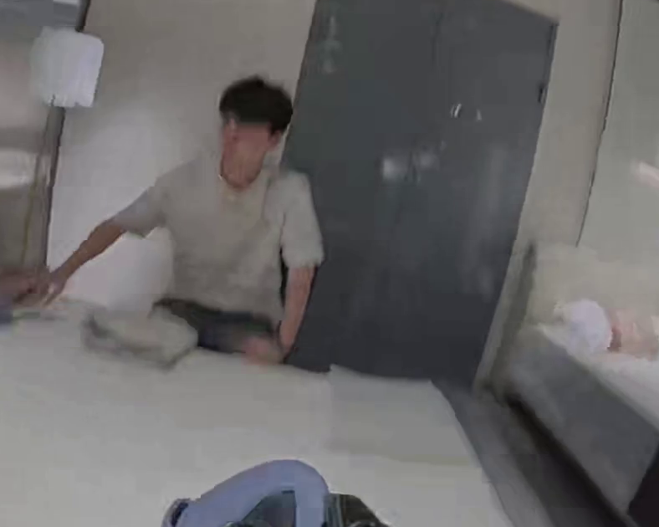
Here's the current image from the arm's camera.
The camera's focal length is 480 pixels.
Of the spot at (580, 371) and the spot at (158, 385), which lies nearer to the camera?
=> the spot at (158, 385)
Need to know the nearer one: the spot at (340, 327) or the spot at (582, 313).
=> the spot at (582, 313)
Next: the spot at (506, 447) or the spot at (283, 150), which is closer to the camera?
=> the spot at (506, 447)
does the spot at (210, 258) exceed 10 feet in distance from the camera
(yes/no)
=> no
